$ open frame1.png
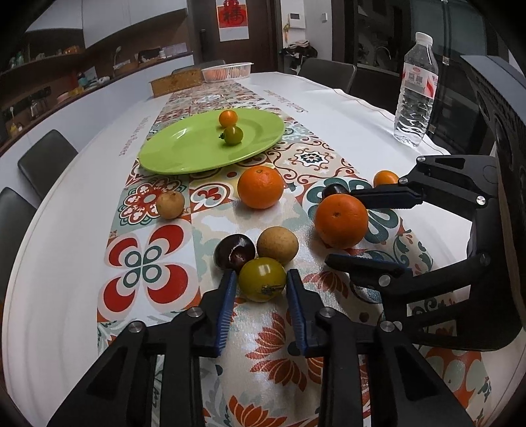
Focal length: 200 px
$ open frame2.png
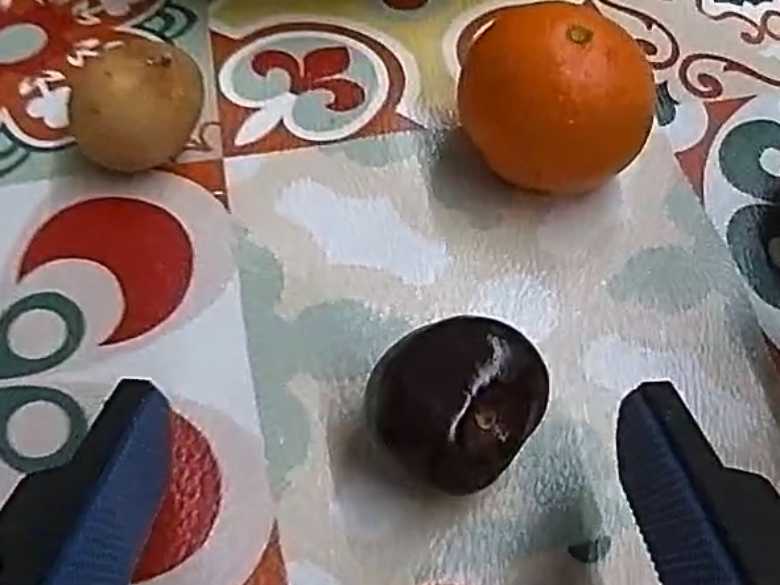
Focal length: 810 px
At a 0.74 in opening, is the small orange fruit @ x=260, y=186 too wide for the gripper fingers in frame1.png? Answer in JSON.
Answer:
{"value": true}
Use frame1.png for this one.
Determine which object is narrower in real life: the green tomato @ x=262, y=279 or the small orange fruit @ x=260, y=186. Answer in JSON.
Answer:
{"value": "green tomato"}
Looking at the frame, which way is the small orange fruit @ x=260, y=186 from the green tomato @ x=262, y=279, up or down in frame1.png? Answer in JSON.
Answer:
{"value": "up"}
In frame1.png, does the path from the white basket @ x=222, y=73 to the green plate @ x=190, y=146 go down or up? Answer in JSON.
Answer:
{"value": "down"}
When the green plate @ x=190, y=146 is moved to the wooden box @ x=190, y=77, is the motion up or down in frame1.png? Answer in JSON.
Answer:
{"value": "up"}
